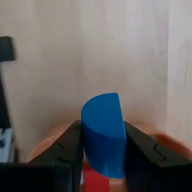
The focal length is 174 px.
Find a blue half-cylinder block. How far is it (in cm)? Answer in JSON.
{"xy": [103, 133], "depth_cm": 7.9}
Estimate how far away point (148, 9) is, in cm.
18.0
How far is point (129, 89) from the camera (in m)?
0.200
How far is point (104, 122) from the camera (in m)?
0.085
